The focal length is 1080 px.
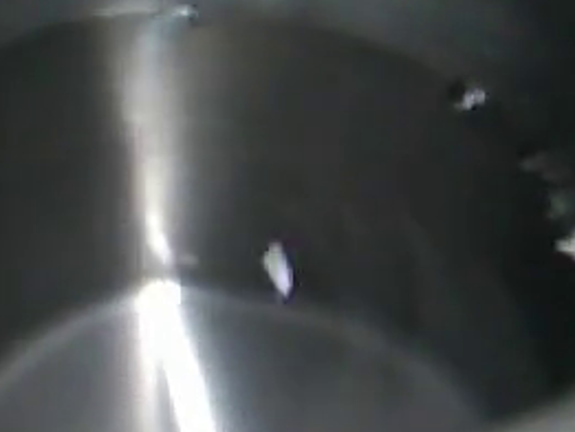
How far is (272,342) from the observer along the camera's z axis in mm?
131

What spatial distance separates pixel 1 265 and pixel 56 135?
16 mm

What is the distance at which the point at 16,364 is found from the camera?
127 millimetres

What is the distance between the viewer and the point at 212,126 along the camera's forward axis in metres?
0.13

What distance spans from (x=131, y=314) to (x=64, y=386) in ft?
0.04

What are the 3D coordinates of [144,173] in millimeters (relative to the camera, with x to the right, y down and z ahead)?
(-17, -5, 130)

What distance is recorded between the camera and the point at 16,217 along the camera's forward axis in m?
0.12

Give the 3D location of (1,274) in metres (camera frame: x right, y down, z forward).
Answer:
(-0.033, 0.007, 0.124)

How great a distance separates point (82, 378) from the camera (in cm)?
12.8

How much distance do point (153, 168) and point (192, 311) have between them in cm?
1.8

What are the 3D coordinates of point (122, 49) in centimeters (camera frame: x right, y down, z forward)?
(-1.9, -1.9, 12.3)

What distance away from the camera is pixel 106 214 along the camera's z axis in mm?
130

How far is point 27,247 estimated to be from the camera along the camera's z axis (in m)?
0.13

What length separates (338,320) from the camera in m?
0.13

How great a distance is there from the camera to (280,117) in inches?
5.00
